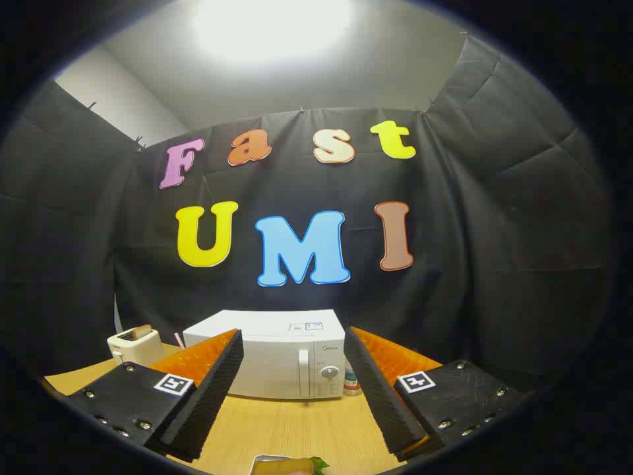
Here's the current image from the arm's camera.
**the depth at the small cream toaster? No need to be exact. Not visible? Then just say none.**
396 mm, roughly.

**Hey, which is nearer the camera, the microwave or the point at (x=471, y=252)? Not visible? Then just say none.**
Pretty sure it's the microwave.

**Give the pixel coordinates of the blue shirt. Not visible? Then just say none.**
none

**Is it the point at (x=207, y=179) or the round silvery knob that's closer to the camera? Not visible? Then just say none.**
Closer: the round silvery knob

